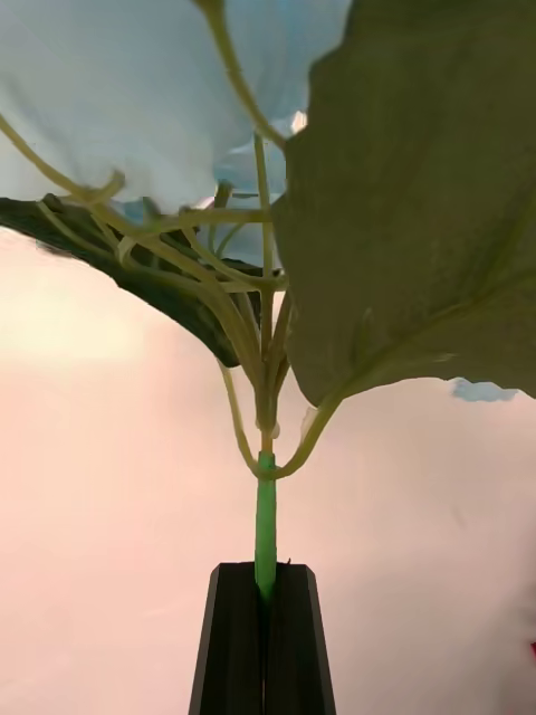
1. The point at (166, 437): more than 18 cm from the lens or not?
Yes
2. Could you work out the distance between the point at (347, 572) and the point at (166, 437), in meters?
About 0.117 m
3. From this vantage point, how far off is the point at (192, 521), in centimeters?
About 22.6 cm
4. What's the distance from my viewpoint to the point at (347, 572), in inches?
About 8.8 in
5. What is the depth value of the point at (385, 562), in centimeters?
About 22.4 cm
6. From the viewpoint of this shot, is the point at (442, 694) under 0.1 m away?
No
